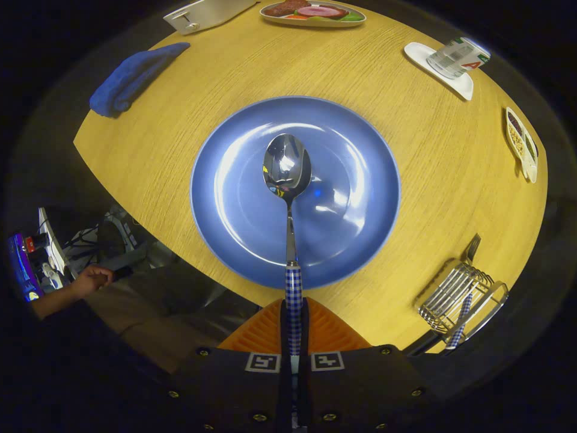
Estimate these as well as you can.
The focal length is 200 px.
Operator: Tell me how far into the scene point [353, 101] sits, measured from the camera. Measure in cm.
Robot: 18.1 cm
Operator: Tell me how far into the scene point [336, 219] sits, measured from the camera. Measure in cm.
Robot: 19.2 cm
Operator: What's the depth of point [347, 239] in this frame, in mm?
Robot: 192 mm
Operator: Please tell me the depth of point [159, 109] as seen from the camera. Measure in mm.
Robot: 199 mm
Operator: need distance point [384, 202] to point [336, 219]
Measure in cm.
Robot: 5.2 cm
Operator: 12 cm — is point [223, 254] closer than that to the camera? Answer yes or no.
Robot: no
